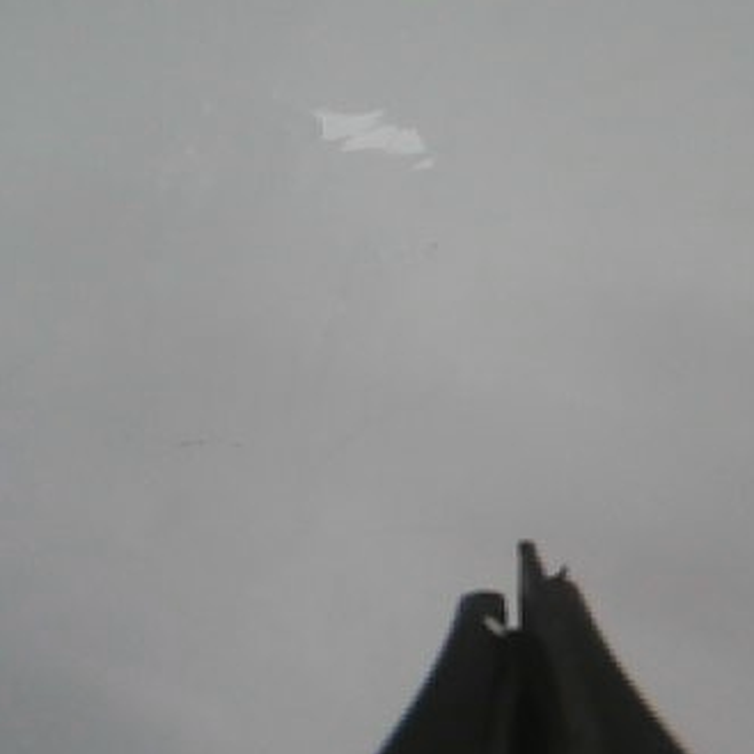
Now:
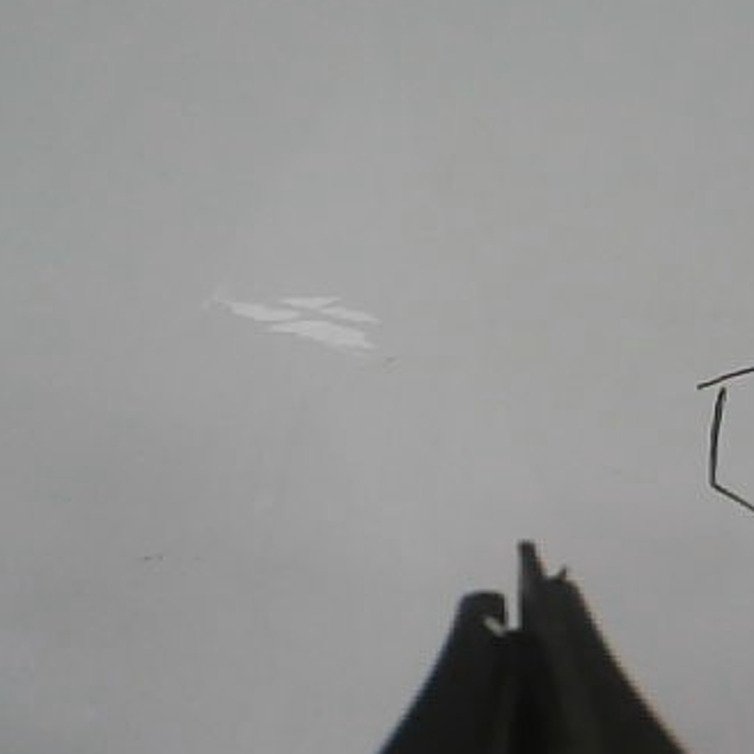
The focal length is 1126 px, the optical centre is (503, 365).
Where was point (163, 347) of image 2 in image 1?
[209, 199]
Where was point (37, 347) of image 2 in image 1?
[81, 190]
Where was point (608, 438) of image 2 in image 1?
[673, 332]
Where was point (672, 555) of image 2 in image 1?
[733, 461]
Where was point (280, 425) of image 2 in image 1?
[329, 291]
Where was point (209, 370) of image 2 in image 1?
[256, 227]
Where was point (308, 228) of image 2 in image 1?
[360, 77]
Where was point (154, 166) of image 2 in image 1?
out of view
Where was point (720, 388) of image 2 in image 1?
out of view
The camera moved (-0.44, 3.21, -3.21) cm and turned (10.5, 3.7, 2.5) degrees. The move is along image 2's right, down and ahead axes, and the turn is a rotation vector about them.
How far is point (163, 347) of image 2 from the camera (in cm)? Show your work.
In image 1: (209, 199)
Lens distortion: small
With the camera's turn undone = (209, 199) rotated by (-10.5, -3.7, -2.5) degrees = (130, 420)
Parallax in y = 420 − 347 = 73 px
Pixels from centre = 420 − 365 = 55 px
Depth = (focal length × move down − pixels from centre × move ahead) / parallax = (1126 × 3.21 − 55 × (-3.21)) / 73 = (3614.46 − (-176.55)) / 73 = 3791.01 / 73 = 51.9 cm
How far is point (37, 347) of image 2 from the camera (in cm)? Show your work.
In image 1: (81, 190)
Lens distortion: small
With the camera's turn undone = (81, 190) rotated by (-10.5, -3.7, -2.5) degrees = (-2, 416)
Parallax in y = 416 − 347 = 69 px
Pixels from centre = 416 − 365 = 51 px
Depth = (focal length × move down − pixels from centre × move ahead) / parallax = (1126 × 3.21 − 51 × (-3.21)) / 69 = (3614.46 − (-163.71)) / 69 = 3778.17 / 69 = 54.8 cm
